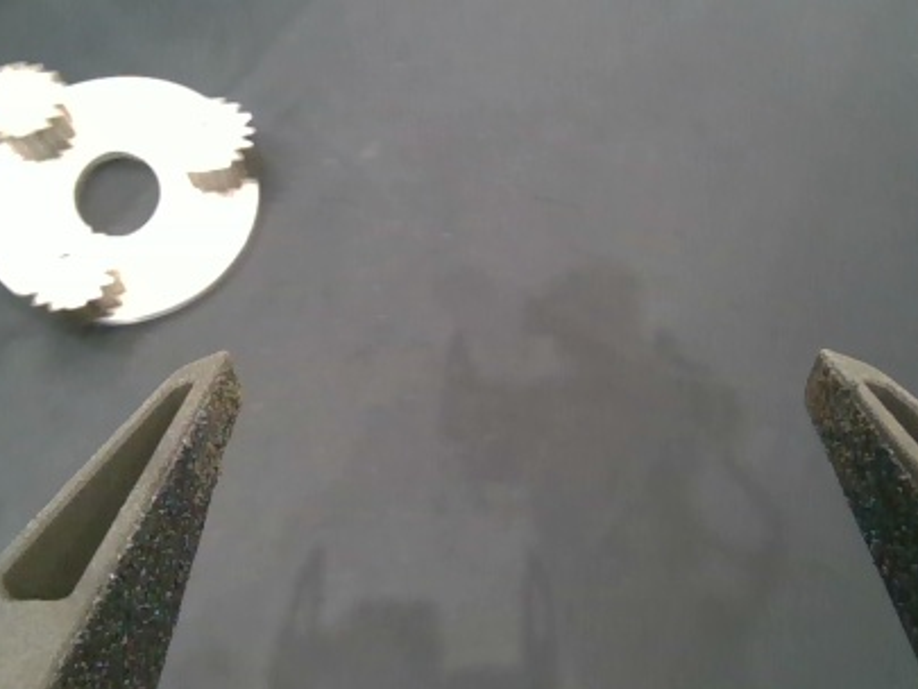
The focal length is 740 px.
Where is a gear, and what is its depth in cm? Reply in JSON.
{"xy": [19, 94], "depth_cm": 36.2}
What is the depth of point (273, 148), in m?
0.40
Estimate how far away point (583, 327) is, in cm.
38.7
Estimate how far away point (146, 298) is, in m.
0.37
